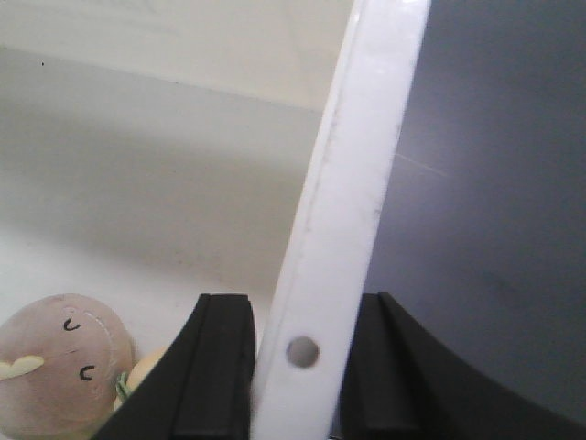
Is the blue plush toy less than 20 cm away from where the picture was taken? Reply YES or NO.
Not found
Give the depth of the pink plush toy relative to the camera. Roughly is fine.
Roughly 26 cm
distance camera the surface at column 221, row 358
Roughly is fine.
Roughly 8 cm
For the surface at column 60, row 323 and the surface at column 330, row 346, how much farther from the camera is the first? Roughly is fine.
Roughly 19 cm
